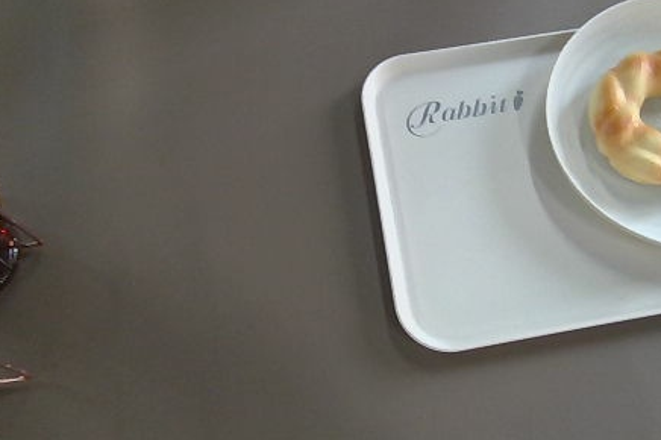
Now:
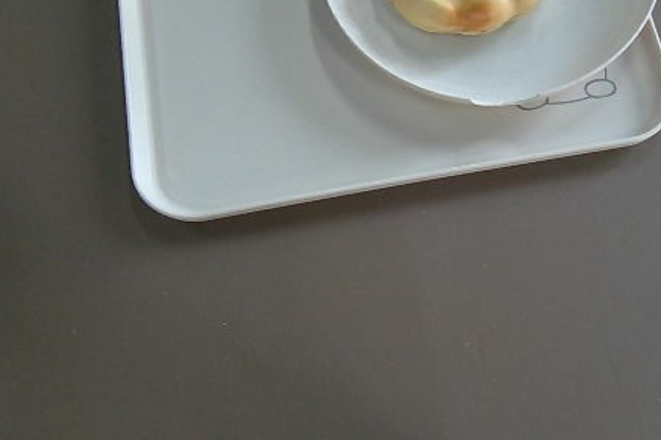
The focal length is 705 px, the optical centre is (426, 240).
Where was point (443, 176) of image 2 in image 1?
[659, 312]
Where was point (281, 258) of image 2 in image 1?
[525, 385]
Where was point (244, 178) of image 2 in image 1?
[487, 312]
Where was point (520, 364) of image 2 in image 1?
out of view
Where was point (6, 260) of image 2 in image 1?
[287, 383]
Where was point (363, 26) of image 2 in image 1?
[580, 177]
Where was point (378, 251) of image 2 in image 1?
[608, 379]
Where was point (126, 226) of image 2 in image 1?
[388, 354]
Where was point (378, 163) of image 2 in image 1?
[602, 299]
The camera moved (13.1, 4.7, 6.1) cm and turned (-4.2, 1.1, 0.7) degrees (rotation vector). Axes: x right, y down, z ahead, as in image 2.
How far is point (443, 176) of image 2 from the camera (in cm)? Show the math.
In image 1: (659, 312)
Lens distortion: small
Without the rotation = (659, 312) rotated by (4.2, -1.1, -0.7) degrees = (644, 257)
Parallax in x = 644 − 443 = 201 px
Pixels from centre = 644 − 426 = 218 px
Depth = (focal length × move right − pixels from centre × move ahead) ÷ parallax = (705 × 13.1 − 218 × 6.1) ÷ 201 = (9235.5 − 1329.8) ÷ 201 = 7905.7 ÷ 201 = 39.3 cm
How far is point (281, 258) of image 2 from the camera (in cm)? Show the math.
In image 1: (525, 385)
Lens distortion: small
Without the rotation = (525, 385) rotated by (4.2, -1.1, -0.7) degrees = (512, 330)
Parallax in x = 512 − 281 = 231 px
Pixels from centre = 512 − 426 = 86 px
Depth = (focal length × move right − pixels from centre × move ahead) ÷ parallax = (705 × 13.1 − 86 × 6.1) ÷ 231 = (9235.5 − 524.6) ÷ 231 = 8710.9 ÷ 231 = 37.7 cm
